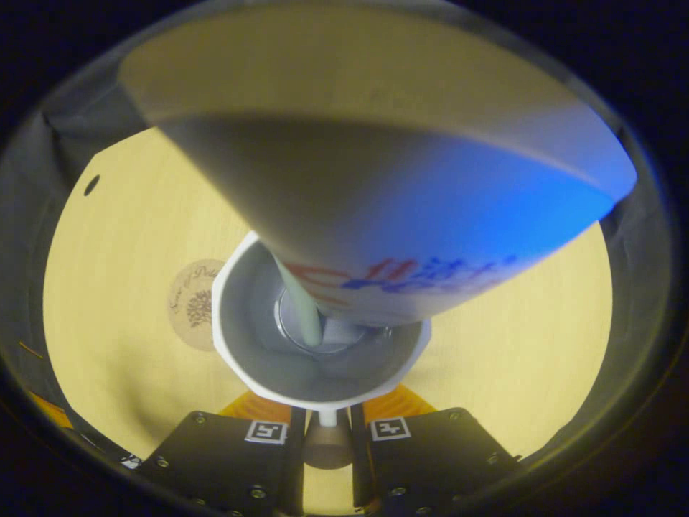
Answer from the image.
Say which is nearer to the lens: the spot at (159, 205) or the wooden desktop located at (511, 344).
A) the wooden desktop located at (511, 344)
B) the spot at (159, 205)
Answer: A) the wooden desktop located at (511, 344)
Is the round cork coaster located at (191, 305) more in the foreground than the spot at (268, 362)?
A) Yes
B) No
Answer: B) No
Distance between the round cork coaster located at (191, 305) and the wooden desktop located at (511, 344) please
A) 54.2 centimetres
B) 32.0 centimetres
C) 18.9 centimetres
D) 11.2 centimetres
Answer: B) 32.0 centimetres
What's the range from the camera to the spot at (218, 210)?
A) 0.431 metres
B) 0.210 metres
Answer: B) 0.210 metres
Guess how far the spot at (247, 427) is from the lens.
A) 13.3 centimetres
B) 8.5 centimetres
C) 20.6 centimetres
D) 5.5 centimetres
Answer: D) 5.5 centimetres
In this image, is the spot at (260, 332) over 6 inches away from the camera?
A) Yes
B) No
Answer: B) No
